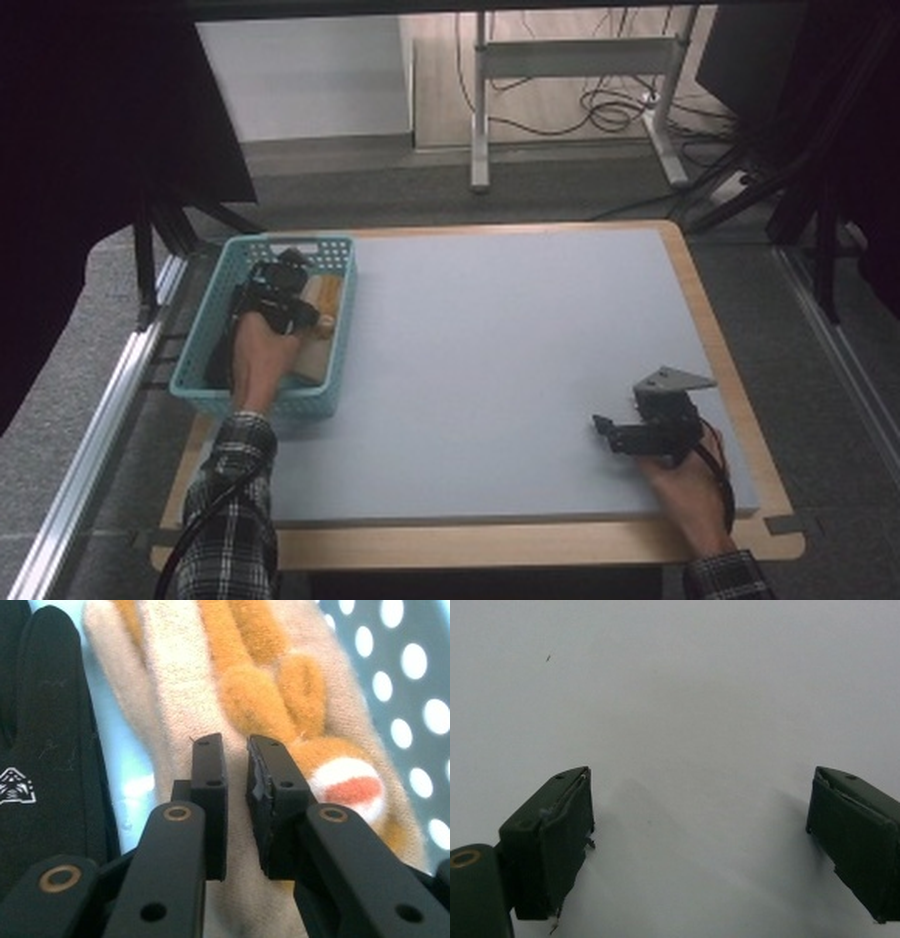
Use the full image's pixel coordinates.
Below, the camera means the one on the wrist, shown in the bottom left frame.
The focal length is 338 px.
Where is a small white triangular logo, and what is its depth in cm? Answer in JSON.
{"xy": [9, 789], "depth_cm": 11.5}
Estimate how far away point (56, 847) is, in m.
0.117
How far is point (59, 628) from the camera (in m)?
0.132
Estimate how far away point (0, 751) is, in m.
0.117
